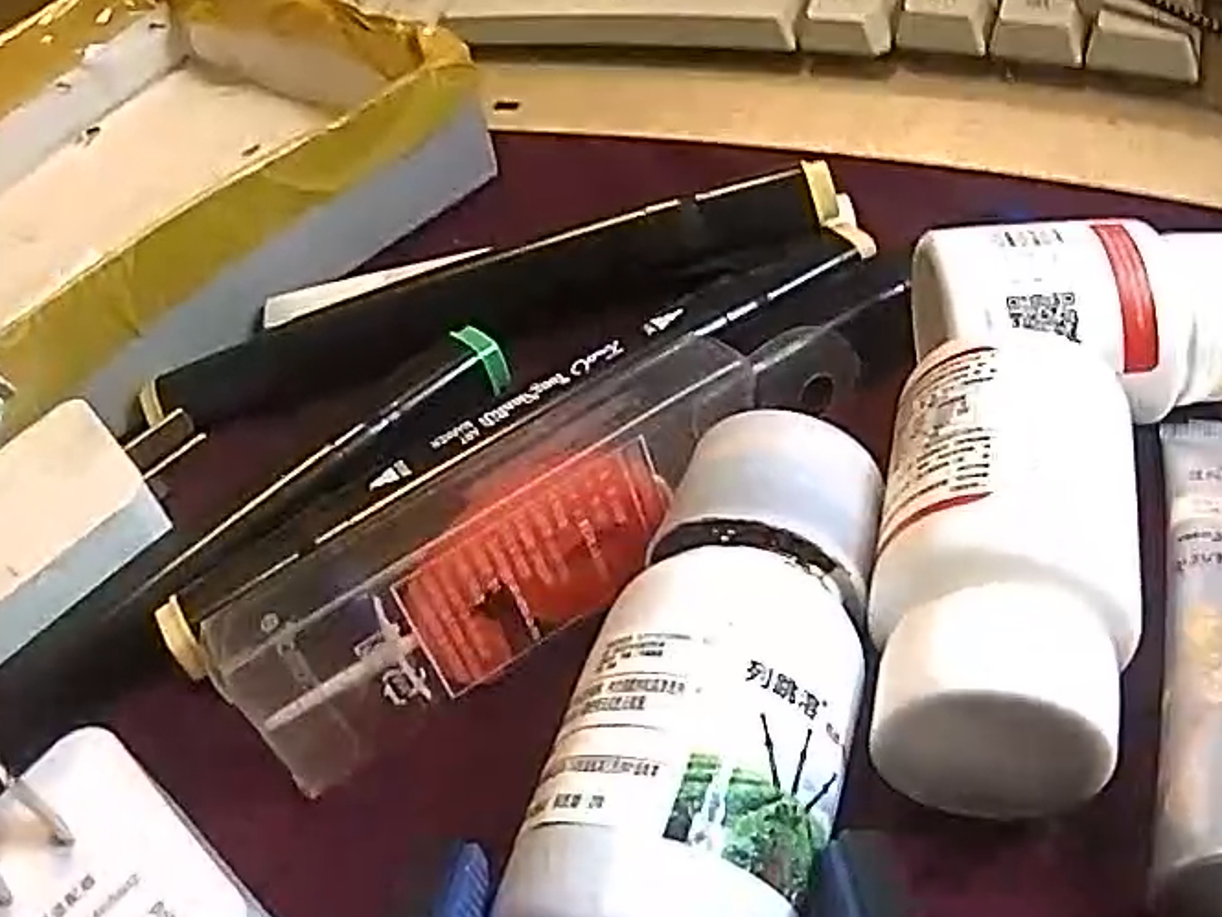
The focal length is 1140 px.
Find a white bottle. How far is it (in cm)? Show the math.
Location: (696, 737)
Edges: (579, 680), (846, 758)
Apparent size = sqrt((846 - 579)**2 + (758 - 680)**2) = 278 px
Actual size ~ 3.1 cm
Depth = focal length * actual size / apparent size = 1140 * 3.1 / 278 = 12.7 cm
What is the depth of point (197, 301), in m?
0.222
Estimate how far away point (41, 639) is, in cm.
17.6
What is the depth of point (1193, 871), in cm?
11.2
